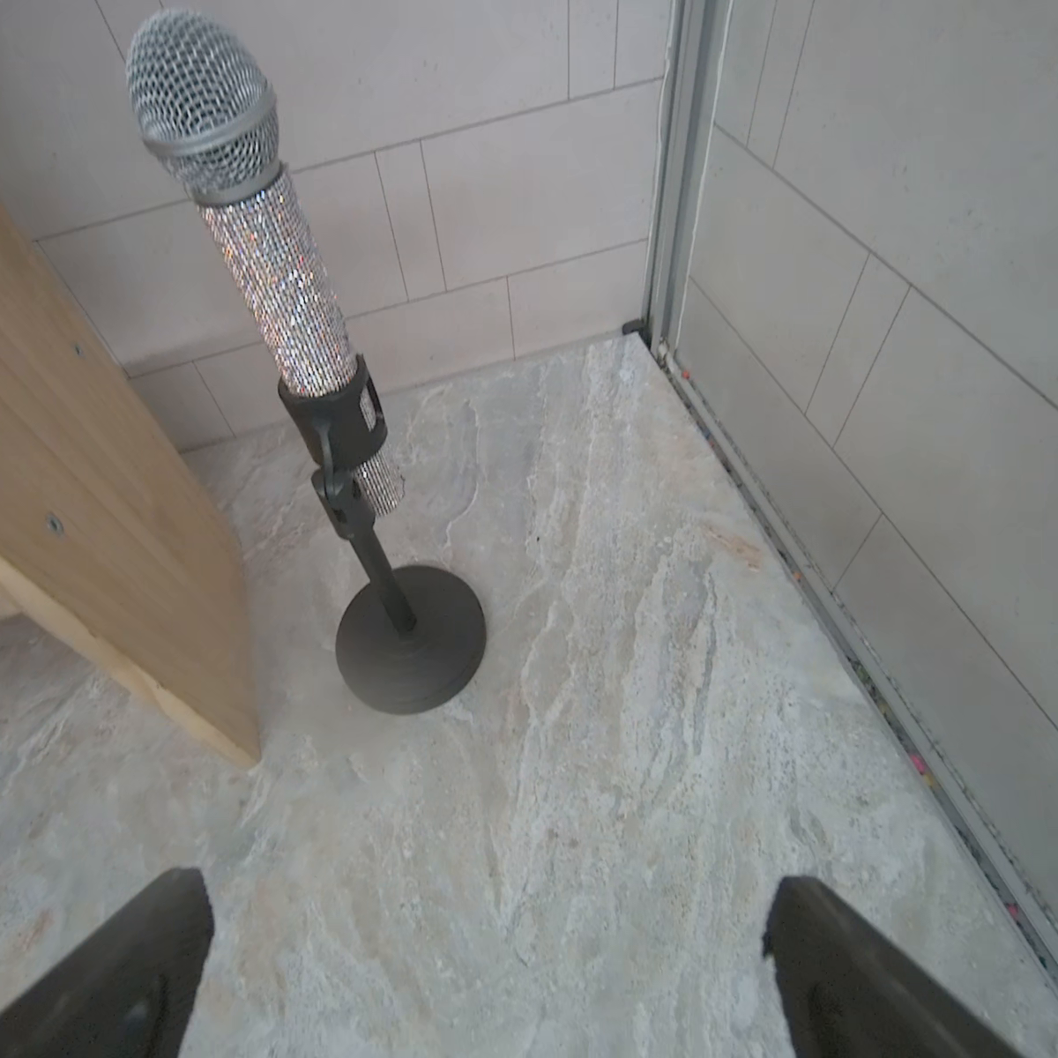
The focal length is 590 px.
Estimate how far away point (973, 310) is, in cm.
28.9
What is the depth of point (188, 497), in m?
0.430
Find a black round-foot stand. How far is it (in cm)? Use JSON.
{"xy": [402, 674], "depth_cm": 42.0}
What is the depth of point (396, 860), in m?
0.369
